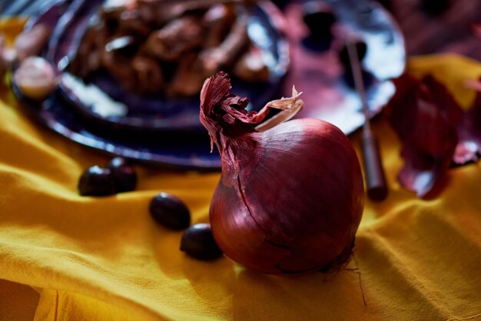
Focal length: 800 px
Comparing how far the cooked meat piece at (227, 45) and the red onion at (280, 185) are from the camera, the farther is the cooked meat piece.
The width across the red onion at (280, 185) works out to 8.2 cm.
Width-wise, the white garlic clove at (35, 78) comes in at 3.1 cm.
Looking at the white garlic clove at (35, 78) and the small olive at (200, 242), the one further back is the white garlic clove.
Side to side, the width of the small olive at (200, 242) is about 1.9 cm.
